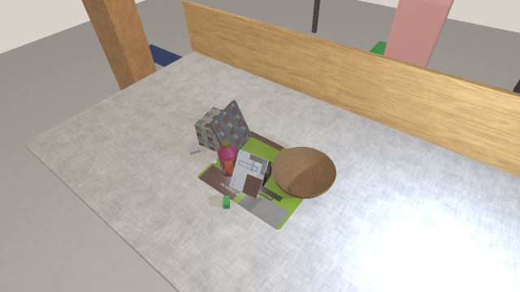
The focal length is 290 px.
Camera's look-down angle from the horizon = 45°
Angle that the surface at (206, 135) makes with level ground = 90°
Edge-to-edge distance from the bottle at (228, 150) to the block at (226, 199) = 9.7 cm
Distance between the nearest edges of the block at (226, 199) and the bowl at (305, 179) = 15.7 cm
